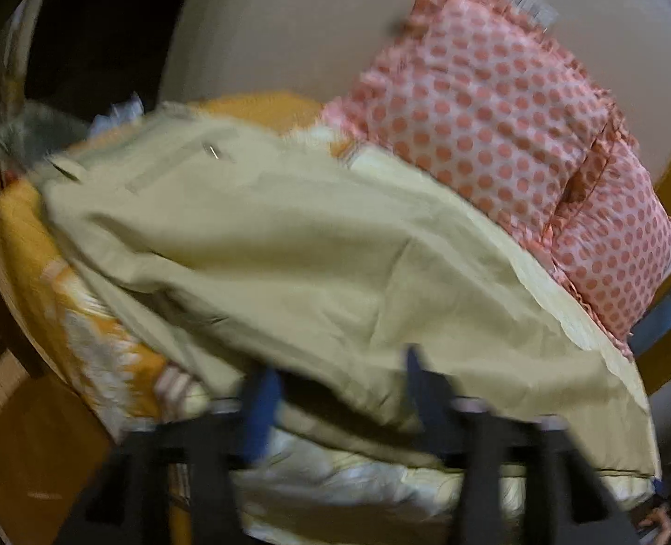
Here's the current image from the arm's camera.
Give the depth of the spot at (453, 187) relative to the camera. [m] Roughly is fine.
~0.46 m

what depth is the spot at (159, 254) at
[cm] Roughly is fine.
~12 cm

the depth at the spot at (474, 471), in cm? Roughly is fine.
~5 cm

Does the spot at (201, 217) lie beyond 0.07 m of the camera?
Yep

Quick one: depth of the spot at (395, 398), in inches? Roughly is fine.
~4 in

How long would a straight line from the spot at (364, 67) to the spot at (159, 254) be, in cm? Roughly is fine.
~59 cm

